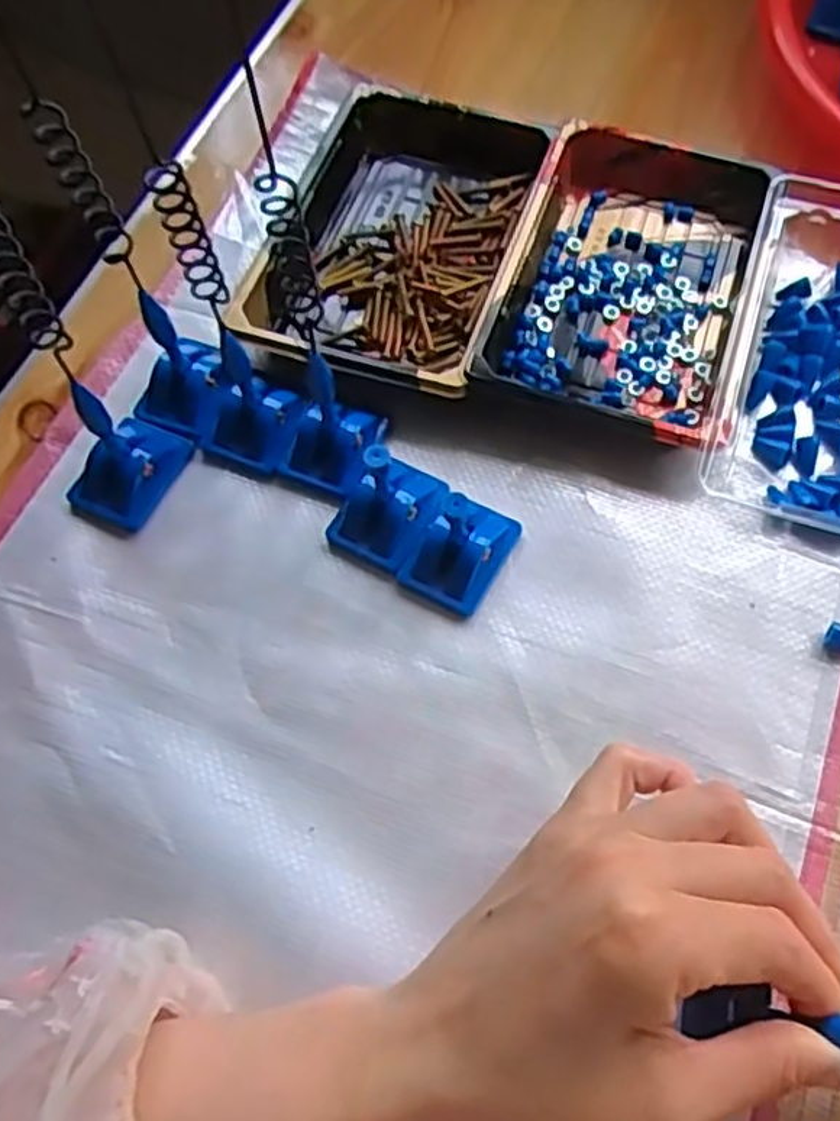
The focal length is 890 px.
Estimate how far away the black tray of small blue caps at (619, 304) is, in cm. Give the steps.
Edges: (660, 142), (590, 411)
Real size ≈ 12.5 cm
Apparent size = √((660 - 590)² + (411 - 142)²) = 278 px
Depth = focal length · real size / apparent size = 890 · 12.5 / 278 = 40.0 cm
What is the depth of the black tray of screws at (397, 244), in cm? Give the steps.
Edges: (439, 102), (345, 369)
Real size ≈ 13.1 cm
Apparent size = √((439 - 345)² + (369 - 102)²) = 283 px
Depth = focal length · real size / apparent size = 890 · 13.1 / 283 = 41.2 cm
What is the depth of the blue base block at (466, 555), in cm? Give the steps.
Edges: (486, 507), (429, 602)
Real size ≈ 4.3 cm
Apparent size = √((486 - 429)² + (602 - 507)²) = 111 px
Depth = focal length · real size / apparent size = 890 · 4.3 / 111 = 34.5 cm
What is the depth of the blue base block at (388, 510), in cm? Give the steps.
Edges: (411, 466), (362, 562)
Real size ≈ 4.3 cm
Apparent size = √((411 - 362)² + (562 - 466)²) = 108 px
Depth = focal length · real size / apparent size = 890 · 4.3 / 108 = 35.4 cm
